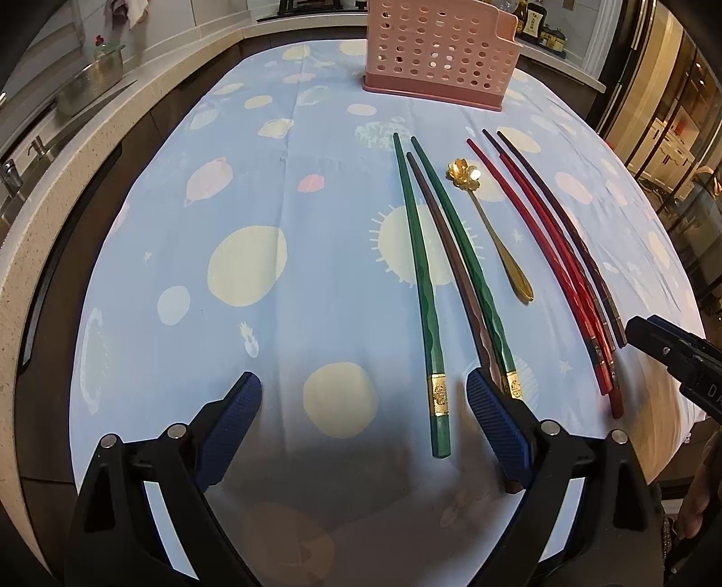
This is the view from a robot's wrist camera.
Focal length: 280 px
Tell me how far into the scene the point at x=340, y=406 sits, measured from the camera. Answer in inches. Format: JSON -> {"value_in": 4.6}
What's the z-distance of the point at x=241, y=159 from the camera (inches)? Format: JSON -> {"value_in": 7.7}
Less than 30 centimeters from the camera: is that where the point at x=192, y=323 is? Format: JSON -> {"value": true}
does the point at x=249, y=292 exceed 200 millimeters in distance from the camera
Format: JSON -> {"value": false}
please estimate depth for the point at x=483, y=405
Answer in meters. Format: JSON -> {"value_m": 0.097}
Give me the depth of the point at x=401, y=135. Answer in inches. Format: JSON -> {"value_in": 8.5}
